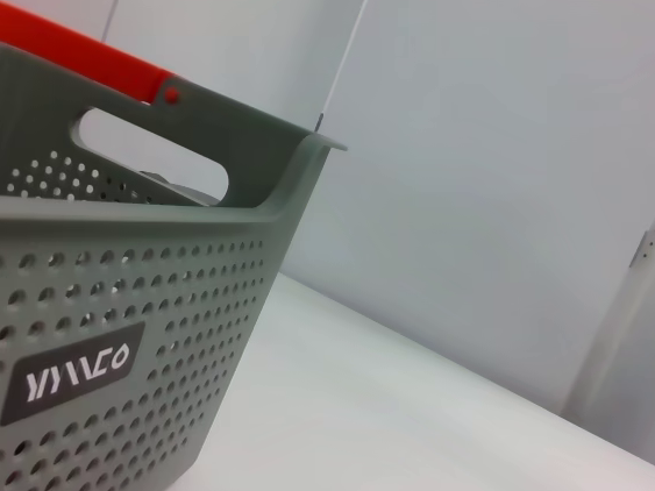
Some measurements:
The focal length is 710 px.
Which is further off, the point at (400,75) or the point at (132,385)?

The point at (400,75)

Which is further off, the point at (55,397) or the point at (257,467)?

The point at (257,467)

Which is further off, the point at (541,378) or the point at (37,318)?

The point at (541,378)

